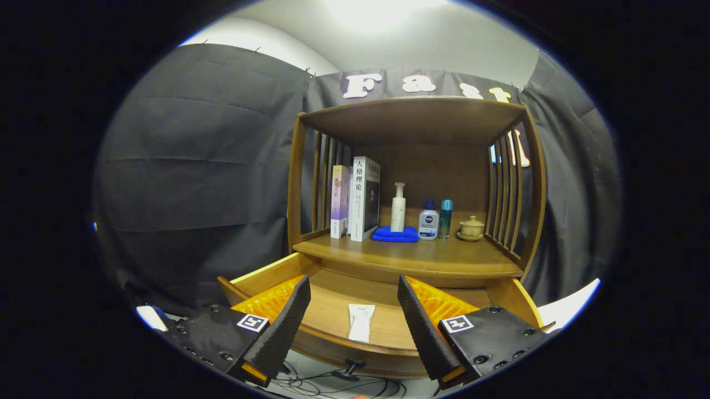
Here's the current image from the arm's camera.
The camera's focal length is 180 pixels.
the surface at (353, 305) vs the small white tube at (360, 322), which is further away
The surface at (353, 305), it's more distant.

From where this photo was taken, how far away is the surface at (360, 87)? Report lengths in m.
Approximately 1.118 metres.

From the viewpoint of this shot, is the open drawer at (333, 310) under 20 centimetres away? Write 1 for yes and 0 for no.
0

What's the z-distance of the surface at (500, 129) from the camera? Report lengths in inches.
That's 13.6 inches.

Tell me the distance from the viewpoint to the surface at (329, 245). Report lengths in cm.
About 45.8 centimetres.

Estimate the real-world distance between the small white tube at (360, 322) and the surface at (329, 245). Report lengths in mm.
Close to 240 millimetres.

